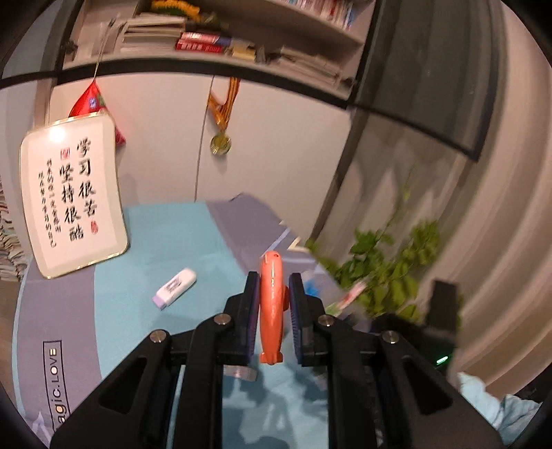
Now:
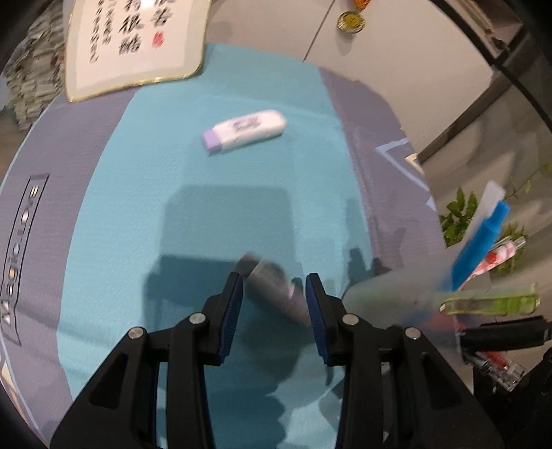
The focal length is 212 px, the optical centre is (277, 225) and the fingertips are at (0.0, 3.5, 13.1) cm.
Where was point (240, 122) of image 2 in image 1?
[170, 284]
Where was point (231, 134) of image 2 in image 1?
[168, 295]
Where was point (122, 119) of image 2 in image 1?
[95, 293]
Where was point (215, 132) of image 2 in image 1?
[158, 296]
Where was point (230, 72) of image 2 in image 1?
[149, 239]
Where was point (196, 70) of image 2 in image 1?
[127, 245]
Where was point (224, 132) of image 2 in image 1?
[164, 295]
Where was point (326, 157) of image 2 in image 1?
[228, 283]
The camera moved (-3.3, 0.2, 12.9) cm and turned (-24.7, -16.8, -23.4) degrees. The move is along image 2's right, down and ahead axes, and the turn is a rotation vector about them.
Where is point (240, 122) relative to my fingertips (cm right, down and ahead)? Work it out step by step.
Match in image 1: (170, 284)
Lens distortion: too large to triangulate
Depth by eye: about 16.7 cm
Right of the camera: about -3.1 cm
Down from the camera: about -9.0 cm
Offset = (right, down, depth) - fingertips = (-3.1, -9.0, 16.7) - (0.0, 3.5, 13.1) = (-3.1, -12.5, 3.6) cm
Would closing now pinch that exact spot? no
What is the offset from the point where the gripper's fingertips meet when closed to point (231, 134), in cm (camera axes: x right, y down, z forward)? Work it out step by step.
Match in image 1: (168, 295)
Lens distortion: too large to triangulate
Depth by eye: about 16.0 cm
Right of the camera: about -3.8 cm
Down from the camera: about -7.5 cm
Offset = (right, down, depth) - fingertips = (-3.8, -7.5, 16.0) - (0.0, 3.5, 13.1) = (-3.8, -11.0, 2.9) cm
Would closing now pinch that exact spot? no
